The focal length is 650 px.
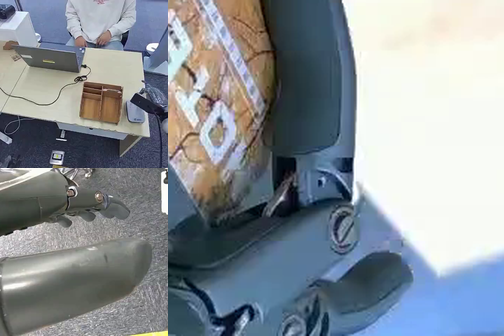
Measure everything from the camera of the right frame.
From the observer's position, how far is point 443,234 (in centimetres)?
51.7

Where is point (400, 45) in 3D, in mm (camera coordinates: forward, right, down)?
(328, 33, -63)

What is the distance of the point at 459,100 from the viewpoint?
376 millimetres

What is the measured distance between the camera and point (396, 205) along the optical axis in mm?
468

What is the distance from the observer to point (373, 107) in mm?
368

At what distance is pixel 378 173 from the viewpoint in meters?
0.426

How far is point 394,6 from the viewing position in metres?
0.304

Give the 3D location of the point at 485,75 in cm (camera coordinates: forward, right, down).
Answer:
(36.0, 8.3, -5.2)

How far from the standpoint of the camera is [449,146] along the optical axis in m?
0.416

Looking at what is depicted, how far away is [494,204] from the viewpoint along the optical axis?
19.33 inches

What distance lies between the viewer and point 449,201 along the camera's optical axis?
1.562ft

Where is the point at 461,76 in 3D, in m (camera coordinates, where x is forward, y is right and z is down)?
(0.358, 0.069, -0.051)
